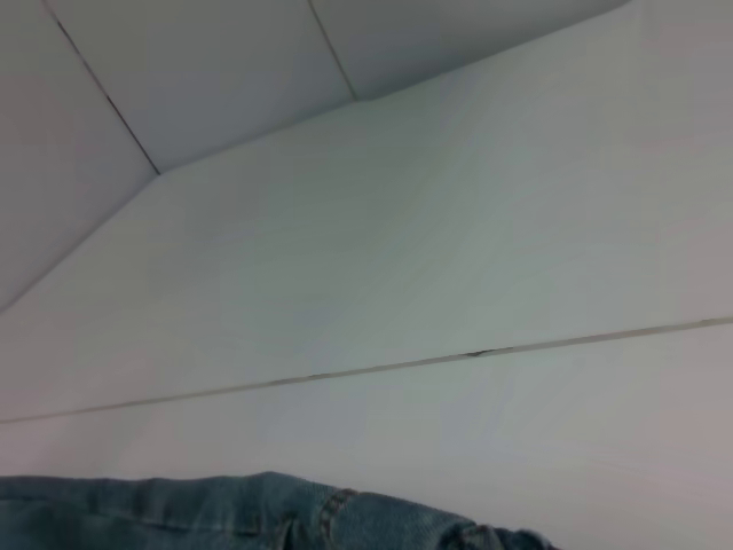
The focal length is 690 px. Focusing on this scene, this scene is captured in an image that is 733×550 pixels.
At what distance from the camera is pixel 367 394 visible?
0.39 m

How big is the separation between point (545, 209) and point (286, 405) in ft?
0.70

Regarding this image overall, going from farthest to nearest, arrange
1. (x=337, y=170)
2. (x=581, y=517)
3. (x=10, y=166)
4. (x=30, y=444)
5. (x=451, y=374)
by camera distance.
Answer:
(x=10, y=166) → (x=337, y=170) → (x=30, y=444) → (x=451, y=374) → (x=581, y=517)

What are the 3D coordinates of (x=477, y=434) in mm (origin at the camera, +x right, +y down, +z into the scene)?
(48, 73, 321)

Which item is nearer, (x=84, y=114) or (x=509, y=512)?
(x=509, y=512)

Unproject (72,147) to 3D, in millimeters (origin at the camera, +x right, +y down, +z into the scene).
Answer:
(-423, -182, 982)

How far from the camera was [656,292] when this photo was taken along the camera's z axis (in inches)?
13.58

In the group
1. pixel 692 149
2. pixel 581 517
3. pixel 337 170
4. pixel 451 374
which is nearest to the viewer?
pixel 581 517

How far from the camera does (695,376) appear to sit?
291mm

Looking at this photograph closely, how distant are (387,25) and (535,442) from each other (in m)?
0.61

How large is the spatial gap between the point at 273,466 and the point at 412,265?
178 millimetres

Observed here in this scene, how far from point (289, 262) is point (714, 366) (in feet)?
1.24

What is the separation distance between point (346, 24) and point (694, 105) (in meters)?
0.44

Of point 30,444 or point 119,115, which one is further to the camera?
point 119,115

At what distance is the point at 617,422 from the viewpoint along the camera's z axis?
28.9 cm

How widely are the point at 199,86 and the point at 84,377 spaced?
0.47 meters

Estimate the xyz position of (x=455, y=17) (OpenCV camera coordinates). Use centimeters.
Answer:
(8.8, -28.2, 76.0)

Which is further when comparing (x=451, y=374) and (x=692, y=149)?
(x=692, y=149)

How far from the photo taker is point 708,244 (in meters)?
0.36

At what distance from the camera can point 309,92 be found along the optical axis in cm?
88.0

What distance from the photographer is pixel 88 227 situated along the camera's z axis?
997mm

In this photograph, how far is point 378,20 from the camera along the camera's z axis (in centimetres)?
78.9

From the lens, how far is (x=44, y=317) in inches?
31.48
